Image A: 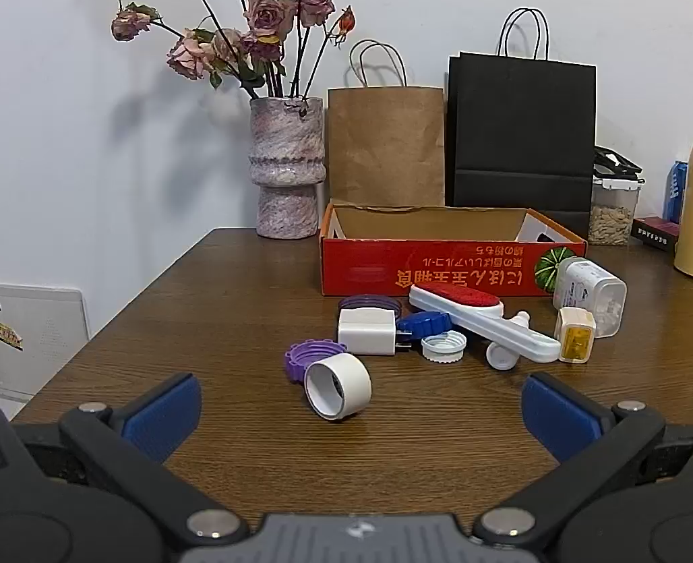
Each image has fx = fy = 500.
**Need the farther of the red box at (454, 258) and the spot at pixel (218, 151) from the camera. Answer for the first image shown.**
the spot at pixel (218, 151)

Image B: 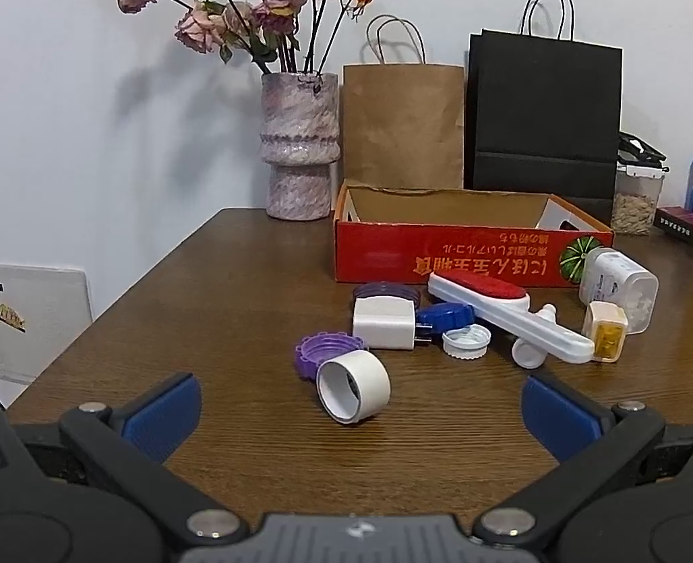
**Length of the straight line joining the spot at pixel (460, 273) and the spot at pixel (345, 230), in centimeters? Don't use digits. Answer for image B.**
thirteen centimetres

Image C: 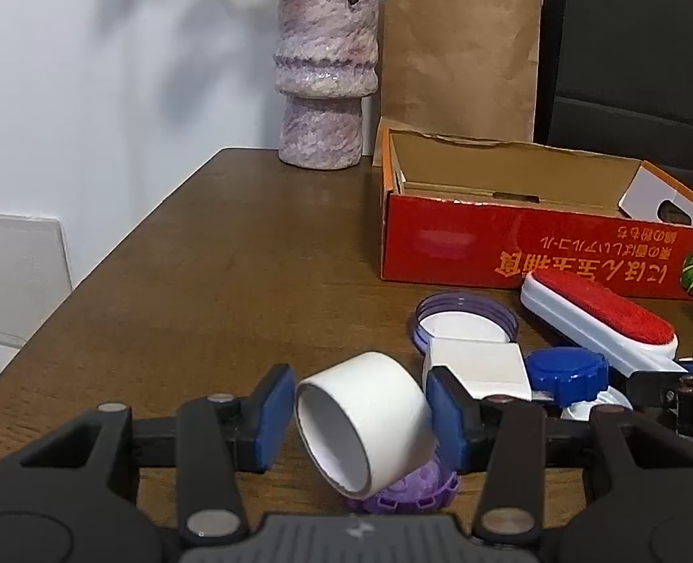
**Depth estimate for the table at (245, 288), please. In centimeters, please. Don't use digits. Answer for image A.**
sixty-one centimetres

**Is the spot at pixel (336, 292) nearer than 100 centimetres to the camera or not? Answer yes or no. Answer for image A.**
yes

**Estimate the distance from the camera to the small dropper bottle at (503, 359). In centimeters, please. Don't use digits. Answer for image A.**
forty-one centimetres

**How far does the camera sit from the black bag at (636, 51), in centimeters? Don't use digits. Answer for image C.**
fifty centimetres

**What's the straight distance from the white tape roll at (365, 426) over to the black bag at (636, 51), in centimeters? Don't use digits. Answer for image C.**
sixty centimetres

